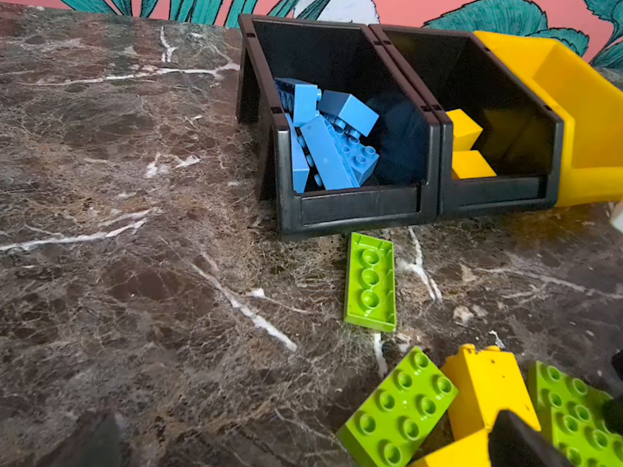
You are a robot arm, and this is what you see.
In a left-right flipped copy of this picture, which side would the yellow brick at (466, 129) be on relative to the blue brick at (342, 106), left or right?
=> left
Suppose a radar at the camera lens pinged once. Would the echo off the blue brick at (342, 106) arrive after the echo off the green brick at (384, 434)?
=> yes
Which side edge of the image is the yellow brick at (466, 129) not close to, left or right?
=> left
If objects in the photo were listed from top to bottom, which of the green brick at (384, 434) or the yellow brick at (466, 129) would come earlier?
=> the yellow brick
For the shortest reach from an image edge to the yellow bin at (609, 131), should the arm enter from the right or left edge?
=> right
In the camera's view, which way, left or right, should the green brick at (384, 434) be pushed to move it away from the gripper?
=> right
